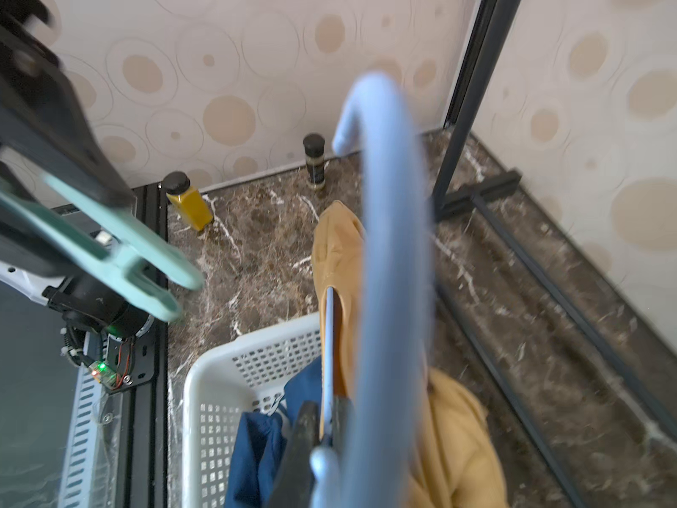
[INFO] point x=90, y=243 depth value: 9.3 centimeters.
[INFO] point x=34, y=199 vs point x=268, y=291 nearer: Point x=34, y=199.
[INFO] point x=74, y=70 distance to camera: 43.0 centimeters.
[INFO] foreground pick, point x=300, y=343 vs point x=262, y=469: Point x=262, y=469.
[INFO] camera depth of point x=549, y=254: 52.0 centimeters.
